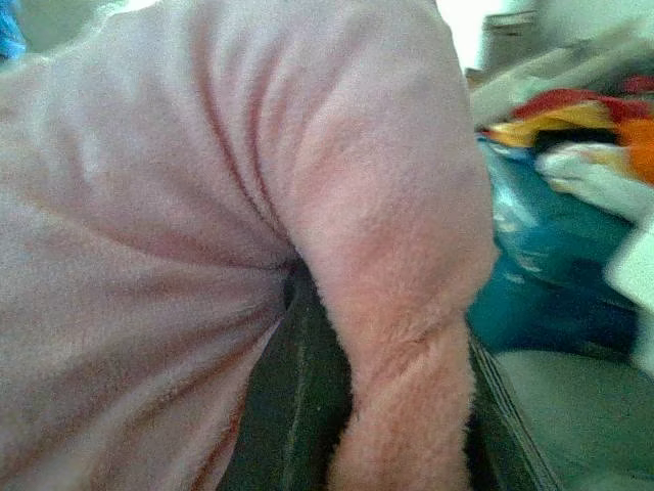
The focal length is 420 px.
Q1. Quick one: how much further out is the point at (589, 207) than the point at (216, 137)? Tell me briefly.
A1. About 61.0 centimetres further away.

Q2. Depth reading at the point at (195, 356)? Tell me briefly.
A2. Around 8.8 centimetres.

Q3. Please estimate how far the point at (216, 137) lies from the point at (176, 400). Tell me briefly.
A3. Close to 5.6 centimetres.

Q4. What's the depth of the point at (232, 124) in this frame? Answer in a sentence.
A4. Its depth is about 8.9 centimetres.

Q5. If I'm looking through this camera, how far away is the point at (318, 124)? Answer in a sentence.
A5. The point at (318, 124) sits about 7.6 centimetres away.

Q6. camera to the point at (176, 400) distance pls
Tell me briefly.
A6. 8.4 centimetres or so.

